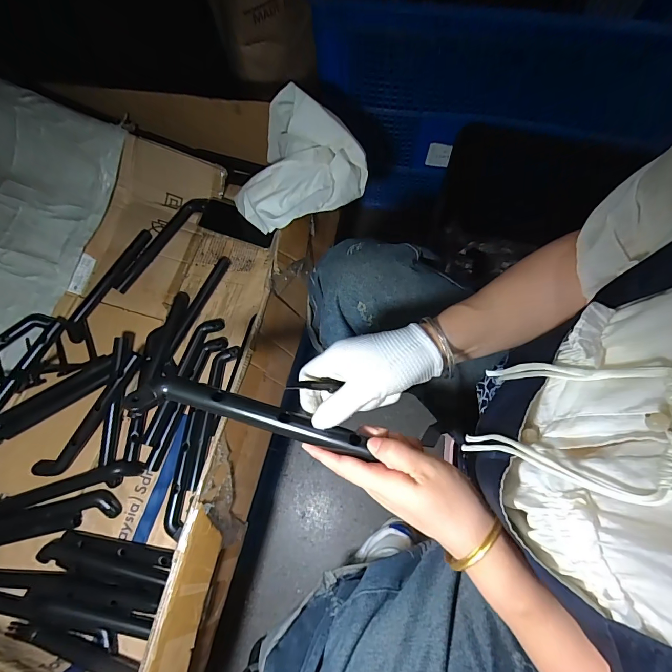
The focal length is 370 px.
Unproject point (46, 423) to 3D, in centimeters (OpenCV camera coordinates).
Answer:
(-48.0, 14.5, 61.7)

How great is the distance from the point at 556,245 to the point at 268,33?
34.66 inches

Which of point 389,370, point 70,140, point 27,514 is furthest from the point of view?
point 70,140

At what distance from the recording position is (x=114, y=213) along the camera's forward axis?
746 millimetres

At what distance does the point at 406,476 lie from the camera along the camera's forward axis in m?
0.29

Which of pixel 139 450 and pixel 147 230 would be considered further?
pixel 147 230

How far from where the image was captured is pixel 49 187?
0.69 metres

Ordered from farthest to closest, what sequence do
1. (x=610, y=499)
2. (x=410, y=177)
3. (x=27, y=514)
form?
(x=410, y=177), (x=27, y=514), (x=610, y=499)

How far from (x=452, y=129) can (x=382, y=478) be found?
2.510 feet

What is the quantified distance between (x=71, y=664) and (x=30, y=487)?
257 mm

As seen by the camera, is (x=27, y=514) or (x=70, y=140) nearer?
(x=27, y=514)

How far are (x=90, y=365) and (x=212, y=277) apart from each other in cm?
26.7

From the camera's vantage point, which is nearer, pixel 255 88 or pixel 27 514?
pixel 27 514

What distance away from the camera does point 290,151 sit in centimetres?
62.9

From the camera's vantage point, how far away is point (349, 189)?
61.8 cm

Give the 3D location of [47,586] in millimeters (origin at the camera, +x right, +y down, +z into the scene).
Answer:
(-410, 356, 528)

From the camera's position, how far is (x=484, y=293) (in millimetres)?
356

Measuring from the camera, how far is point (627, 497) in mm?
197

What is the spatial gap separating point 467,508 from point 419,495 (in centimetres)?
3.6

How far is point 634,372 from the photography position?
21.2cm

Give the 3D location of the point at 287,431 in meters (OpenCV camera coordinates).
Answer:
(-0.043, 0.085, 0.331)

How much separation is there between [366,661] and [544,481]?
11.41 inches

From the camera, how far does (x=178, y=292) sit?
2.342 ft
